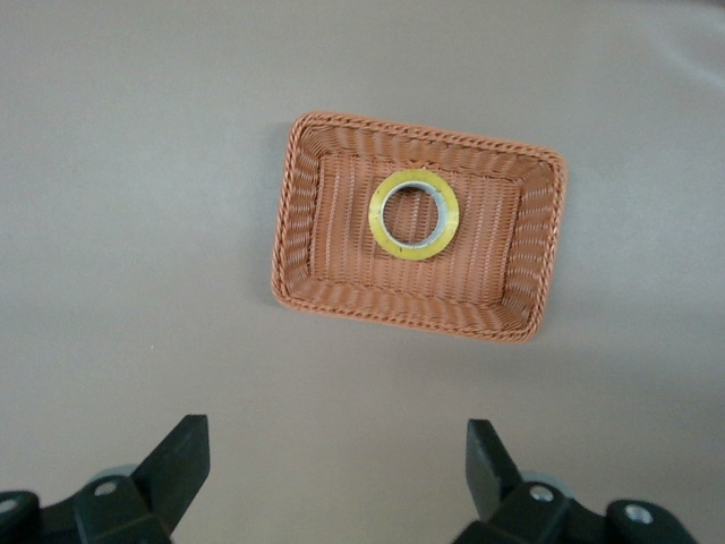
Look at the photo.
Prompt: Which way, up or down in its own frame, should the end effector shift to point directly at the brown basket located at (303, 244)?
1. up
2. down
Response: 1

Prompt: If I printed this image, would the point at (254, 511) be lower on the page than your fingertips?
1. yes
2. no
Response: 1

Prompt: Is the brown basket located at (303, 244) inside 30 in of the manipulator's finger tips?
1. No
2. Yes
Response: 2

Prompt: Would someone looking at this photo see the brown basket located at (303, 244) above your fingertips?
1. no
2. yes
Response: 2

